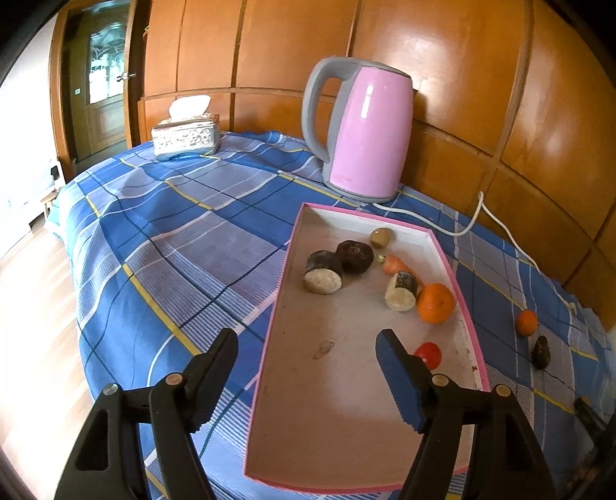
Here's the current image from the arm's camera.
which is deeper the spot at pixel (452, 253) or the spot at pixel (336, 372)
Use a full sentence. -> Between the spot at pixel (452, 253) and the spot at pixel (336, 372), the one lying at greater depth is the spot at pixel (452, 253).
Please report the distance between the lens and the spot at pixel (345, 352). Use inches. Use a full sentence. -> By my estimate, the spot at pixel (345, 352) is 7.4 inches from the camera.
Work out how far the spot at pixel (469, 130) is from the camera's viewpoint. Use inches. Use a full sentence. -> The distance from the camera to the spot at pixel (469, 130) is 13.9 inches.
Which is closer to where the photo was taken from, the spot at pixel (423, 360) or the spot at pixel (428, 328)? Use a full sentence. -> Comparing the spot at pixel (423, 360) with the spot at pixel (428, 328), the nearer to the camera is the spot at pixel (423, 360).
